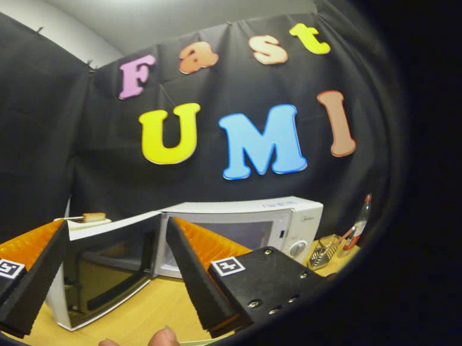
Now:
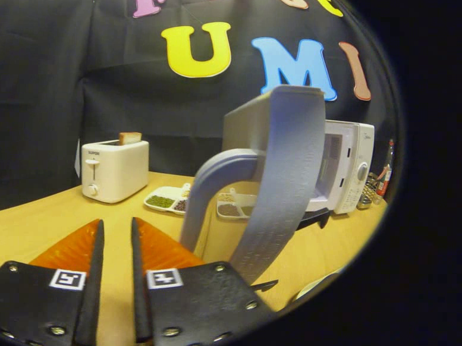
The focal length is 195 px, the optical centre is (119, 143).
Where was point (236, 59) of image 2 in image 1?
[203, 142]
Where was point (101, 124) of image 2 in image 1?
[86, 199]
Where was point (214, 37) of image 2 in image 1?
[183, 121]
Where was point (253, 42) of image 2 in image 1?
[220, 122]
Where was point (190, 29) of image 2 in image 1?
[164, 113]
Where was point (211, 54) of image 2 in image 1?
[179, 140]
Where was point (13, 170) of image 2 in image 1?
[6, 227]
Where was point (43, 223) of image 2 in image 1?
hidden
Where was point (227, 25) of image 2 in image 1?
[196, 107]
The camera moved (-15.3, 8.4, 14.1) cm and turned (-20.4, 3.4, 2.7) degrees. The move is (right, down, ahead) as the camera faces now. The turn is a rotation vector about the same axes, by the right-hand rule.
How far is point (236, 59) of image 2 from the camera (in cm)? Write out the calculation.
In image 1: (203, 142)
Lens distortion: too large to triangulate
Depth by eye ≈ 58.5 cm
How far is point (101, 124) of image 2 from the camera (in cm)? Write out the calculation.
In image 1: (86, 199)
Lens distortion: too large to triangulate
Depth by eye ≈ 91.9 cm
